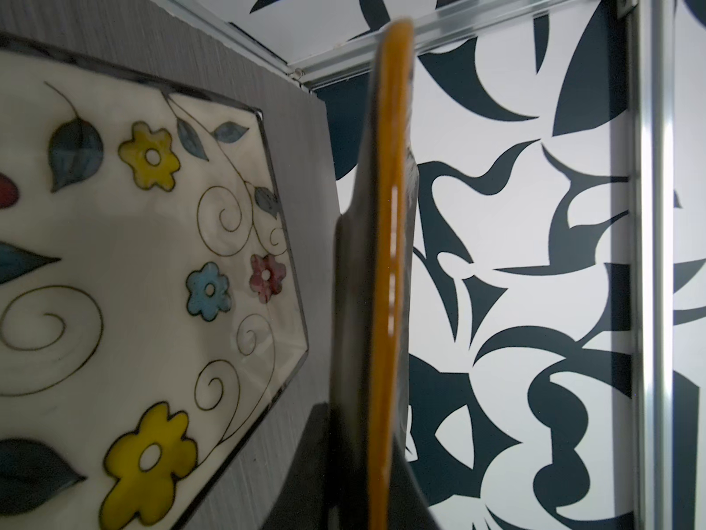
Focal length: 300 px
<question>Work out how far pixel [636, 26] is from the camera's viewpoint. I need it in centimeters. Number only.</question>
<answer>32.8</answer>
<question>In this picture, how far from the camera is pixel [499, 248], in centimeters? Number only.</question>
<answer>44.9</answer>
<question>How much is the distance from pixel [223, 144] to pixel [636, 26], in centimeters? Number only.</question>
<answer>46.0</answer>
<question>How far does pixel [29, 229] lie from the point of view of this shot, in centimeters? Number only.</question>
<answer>11.0</answer>
